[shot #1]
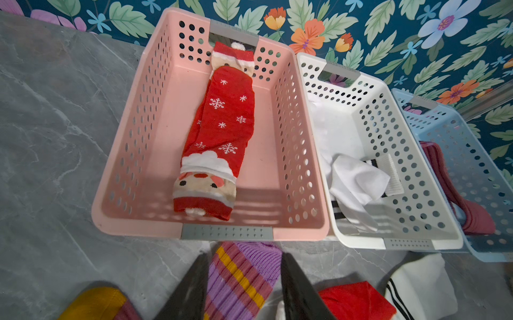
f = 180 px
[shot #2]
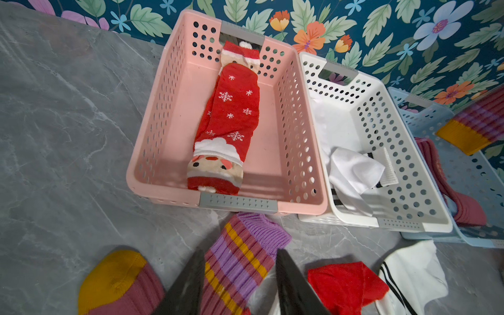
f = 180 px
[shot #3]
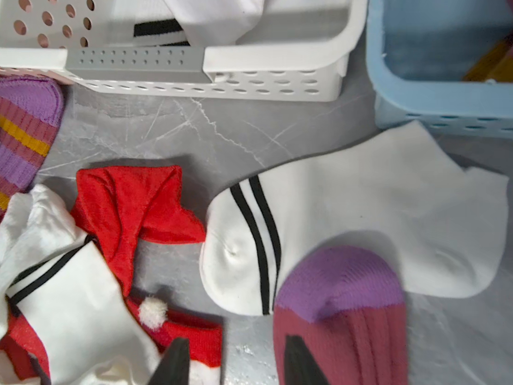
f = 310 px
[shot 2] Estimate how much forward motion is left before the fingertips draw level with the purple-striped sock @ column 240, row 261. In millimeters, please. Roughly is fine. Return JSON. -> {"result_mm": 78}
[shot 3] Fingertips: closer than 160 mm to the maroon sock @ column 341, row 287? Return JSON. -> {"result": true}
